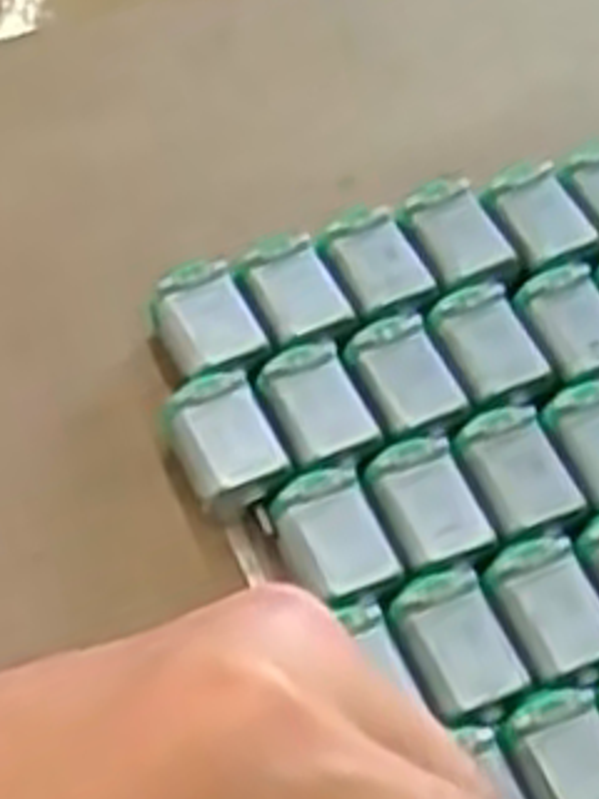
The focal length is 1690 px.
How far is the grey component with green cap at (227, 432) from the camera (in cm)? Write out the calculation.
Endpoints: (189, 381), (251, 502)
Physical size ≈ 2.7 cm
Size in the image = √((251 − 189)² + (502 − 381)²) = 136 px
Depth = focal length × physical size ÷ size in the image = 1690 × 2.7 ÷ 136 = 33.6 cm
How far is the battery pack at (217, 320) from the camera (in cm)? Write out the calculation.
Endpoints: (184, 266), (238, 364)
Physical size ≈ 2.3 cm
Size in the image = √((238 − 184)² + (364 − 266)²) = 112 px
Depth = focal length × physical size ÷ size in the image = 1690 × 2.3 ÷ 112 = 34.7 cm
